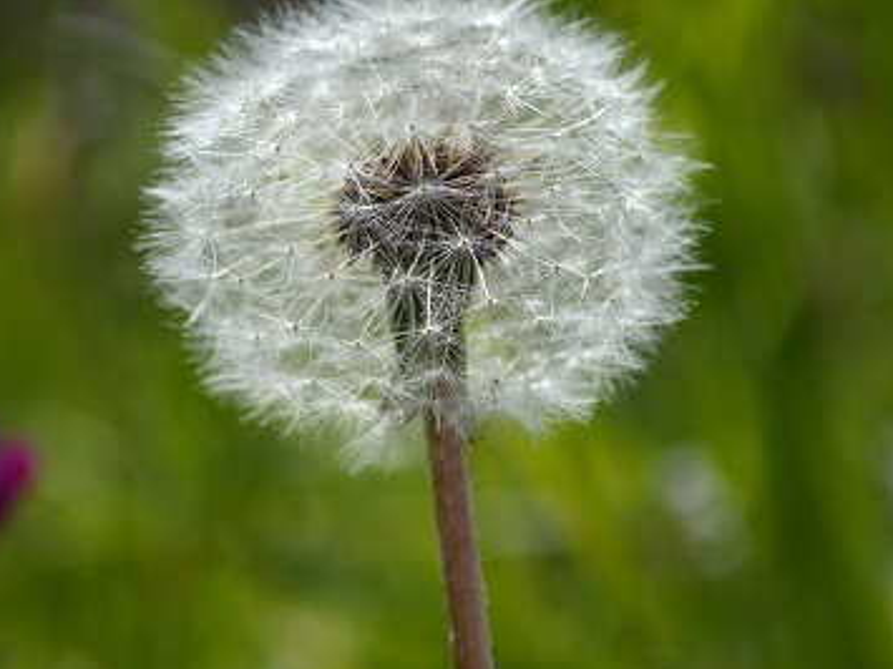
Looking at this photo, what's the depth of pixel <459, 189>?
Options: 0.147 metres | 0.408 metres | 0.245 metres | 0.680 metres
0.245 metres
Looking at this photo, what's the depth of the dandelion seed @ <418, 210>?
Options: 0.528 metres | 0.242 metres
0.242 metres
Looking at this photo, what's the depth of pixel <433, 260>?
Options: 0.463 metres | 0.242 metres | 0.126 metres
0.242 metres
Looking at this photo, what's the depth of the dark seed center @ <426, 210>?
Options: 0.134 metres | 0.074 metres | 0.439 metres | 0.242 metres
0.242 metres
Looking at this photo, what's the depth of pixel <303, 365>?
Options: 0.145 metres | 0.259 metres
0.259 metres
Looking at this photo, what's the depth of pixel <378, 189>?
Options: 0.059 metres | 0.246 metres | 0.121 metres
0.246 metres
